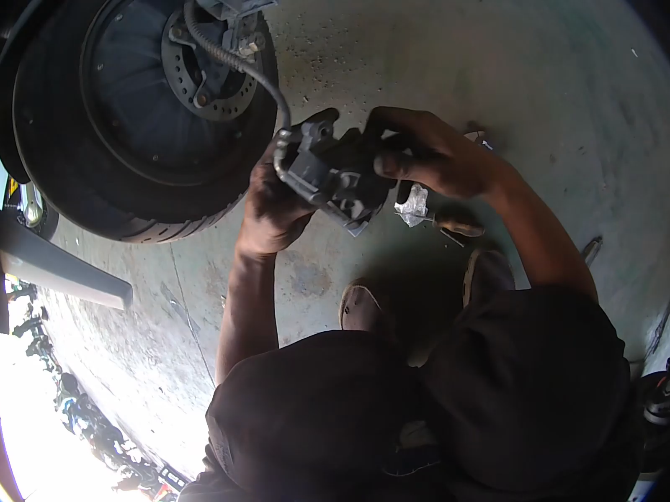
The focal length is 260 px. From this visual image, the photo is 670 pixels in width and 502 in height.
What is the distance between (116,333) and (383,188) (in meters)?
1.391

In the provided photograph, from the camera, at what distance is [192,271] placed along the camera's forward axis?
627mm

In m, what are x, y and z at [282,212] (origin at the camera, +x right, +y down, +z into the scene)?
(-0.045, -0.034, 0.222)

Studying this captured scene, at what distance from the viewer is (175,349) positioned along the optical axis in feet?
2.469

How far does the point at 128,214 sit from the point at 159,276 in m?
0.620

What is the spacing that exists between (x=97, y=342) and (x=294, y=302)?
1.619 metres

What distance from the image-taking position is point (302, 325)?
0.572 meters

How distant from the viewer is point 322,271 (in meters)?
0.524

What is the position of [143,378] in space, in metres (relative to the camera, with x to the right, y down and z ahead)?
(-0.976, 0.646, 0.931)

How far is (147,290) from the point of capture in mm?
720

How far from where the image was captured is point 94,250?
0.791m

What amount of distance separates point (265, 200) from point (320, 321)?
38.5cm

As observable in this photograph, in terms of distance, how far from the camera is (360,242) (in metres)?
0.491

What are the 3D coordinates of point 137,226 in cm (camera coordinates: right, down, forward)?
(-19.1, -2.5, 19.8)

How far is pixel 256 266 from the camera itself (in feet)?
0.885

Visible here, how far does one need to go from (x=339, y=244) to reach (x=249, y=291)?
256 millimetres

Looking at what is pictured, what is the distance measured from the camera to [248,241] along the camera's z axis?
9.75 inches
